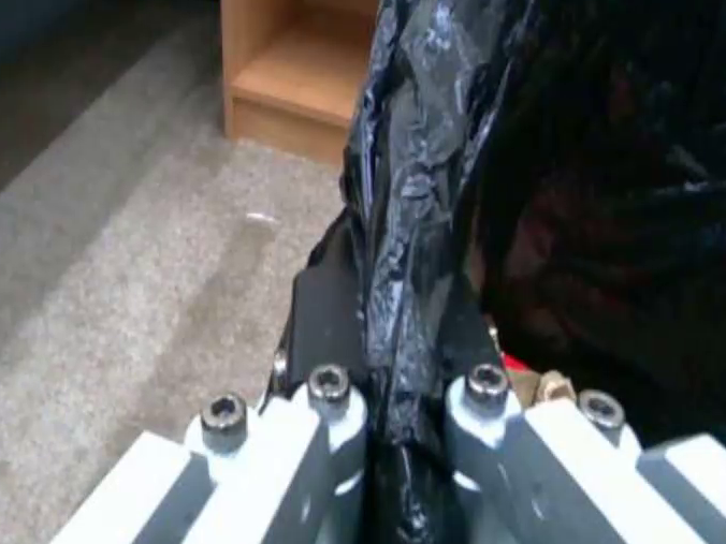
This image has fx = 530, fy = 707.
which one is more distant the surface at x=202, y=233 or the surface at x=446, y=4
A) the surface at x=202, y=233 B) the surface at x=446, y=4
Answer: A) the surface at x=202, y=233
closest to cam between the surface at x=6, y=410 and the surface at x=724, y=62?
A) the surface at x=724, y=62 B) the surface at x=6, y=410
Answer: A) the surface at x=724, y=62
Of the surface at x=386, y=373 and the surface at x=162, y=324, which is a longer way from the camera?
A) the surface at x=386, y=373 B) the surface at x=162, y=324
Answer: B) the surface at x=162, y=324
Camera-to-surface at x=146, y=344 range?
A) 1152 mm B) 781 mm C) 529 mm D) 359 mm
Answer: C) 529 mm
how far is it the surface at x=386, y=373 to the surface at x=202, y=233
A) 1042 mm B) 577 mm C) 320 mm
Answer: B) 577 mm
